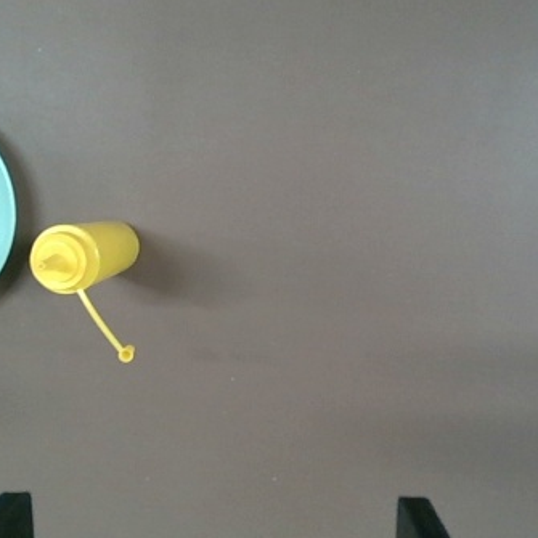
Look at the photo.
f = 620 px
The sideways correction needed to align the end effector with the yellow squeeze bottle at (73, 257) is 11.2 centimeters left.
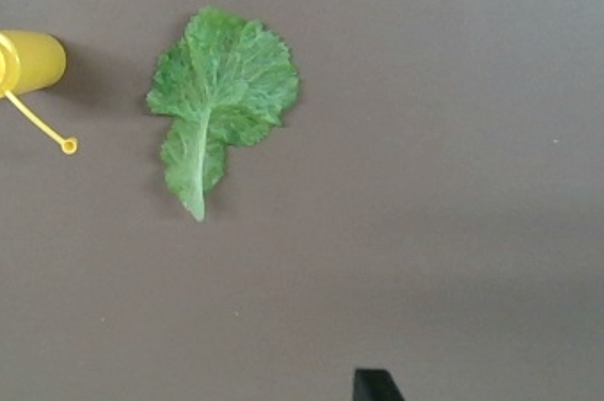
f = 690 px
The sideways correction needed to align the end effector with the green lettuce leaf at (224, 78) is 3.3 centimeters right.
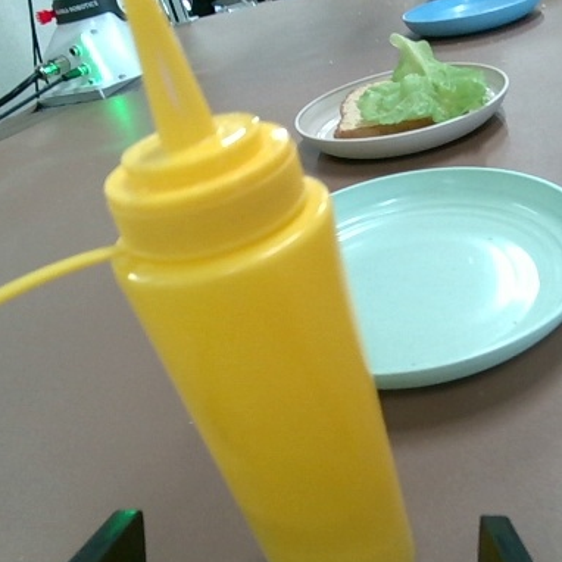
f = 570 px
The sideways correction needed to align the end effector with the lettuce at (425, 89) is 7.4 centimeters right.
